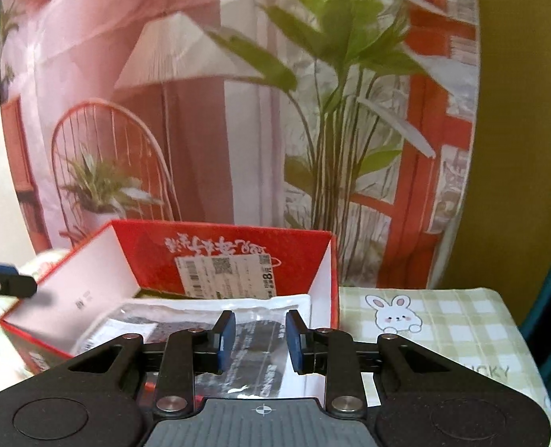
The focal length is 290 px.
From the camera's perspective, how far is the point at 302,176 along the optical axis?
0.500 meters

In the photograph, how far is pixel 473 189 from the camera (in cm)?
40.9

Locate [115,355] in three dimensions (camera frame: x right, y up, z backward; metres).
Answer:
(-0.047, -0.038, -0.072)

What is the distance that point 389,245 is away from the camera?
0.500 m

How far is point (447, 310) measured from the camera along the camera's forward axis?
1.287 feet

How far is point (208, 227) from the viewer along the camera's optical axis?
0.360m

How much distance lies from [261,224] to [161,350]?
0.482m

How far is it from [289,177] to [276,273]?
0.198 meters

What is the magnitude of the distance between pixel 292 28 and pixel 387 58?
149 mm

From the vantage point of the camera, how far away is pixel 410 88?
0.378 metres

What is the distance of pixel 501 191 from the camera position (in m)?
0.396

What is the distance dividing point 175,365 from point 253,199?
47.6cm

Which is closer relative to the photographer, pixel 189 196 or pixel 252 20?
pixel 252 20

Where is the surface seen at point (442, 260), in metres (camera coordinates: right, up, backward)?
(0.302, -0.062, -0.473)

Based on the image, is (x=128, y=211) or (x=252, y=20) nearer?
(x=252, y=20)

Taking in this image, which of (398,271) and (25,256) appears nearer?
(398,271)

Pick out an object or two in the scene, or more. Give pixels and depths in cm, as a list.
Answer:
- box (300, 261): 35.7 cm

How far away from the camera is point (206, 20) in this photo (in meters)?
0.390
